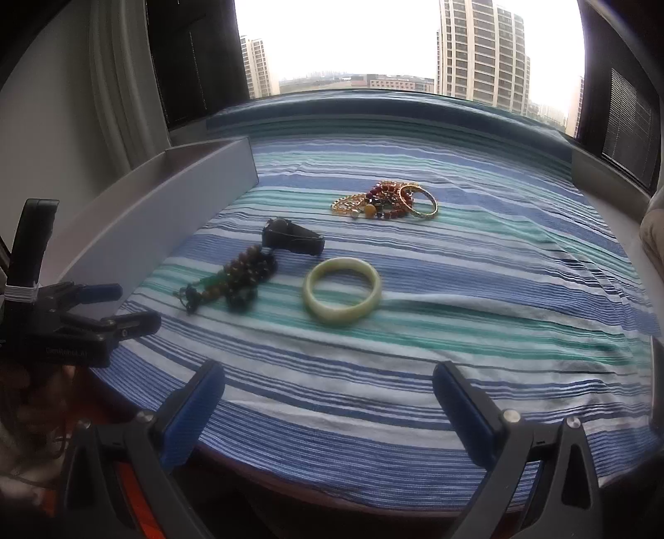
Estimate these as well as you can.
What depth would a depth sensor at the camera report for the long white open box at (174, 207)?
0.309 m.
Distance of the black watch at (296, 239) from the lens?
0.271 m.
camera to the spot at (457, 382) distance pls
0.085 m.
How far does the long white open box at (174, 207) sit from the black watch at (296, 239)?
0.201 m.
